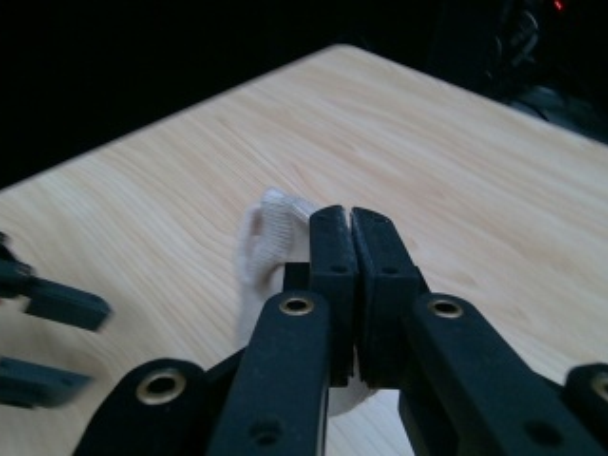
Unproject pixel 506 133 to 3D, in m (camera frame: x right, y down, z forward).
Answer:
(0.204, -0.095, 0.411)

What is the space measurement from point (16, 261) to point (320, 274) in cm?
20.8

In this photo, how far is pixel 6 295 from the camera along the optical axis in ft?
0.70

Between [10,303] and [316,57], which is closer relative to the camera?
[10,303]

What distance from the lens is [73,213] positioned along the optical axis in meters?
0.35

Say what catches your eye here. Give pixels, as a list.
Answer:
- held sock (266, 236)

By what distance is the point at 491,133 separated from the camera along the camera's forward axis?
0.41m

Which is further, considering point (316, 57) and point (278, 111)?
point (316, 57)

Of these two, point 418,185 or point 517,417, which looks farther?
point 418,185

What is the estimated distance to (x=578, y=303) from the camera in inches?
10.68

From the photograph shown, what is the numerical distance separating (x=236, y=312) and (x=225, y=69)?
25.82 inches

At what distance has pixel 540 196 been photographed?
1.132 feet

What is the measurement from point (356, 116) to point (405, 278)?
1.255 feet

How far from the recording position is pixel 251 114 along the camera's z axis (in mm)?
443

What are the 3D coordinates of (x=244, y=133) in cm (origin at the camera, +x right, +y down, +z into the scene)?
(-6.0, -9.5, 41.9)

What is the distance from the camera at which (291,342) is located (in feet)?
0.21

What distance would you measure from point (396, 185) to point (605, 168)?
19.6cm

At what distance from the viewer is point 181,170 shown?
0.38 m
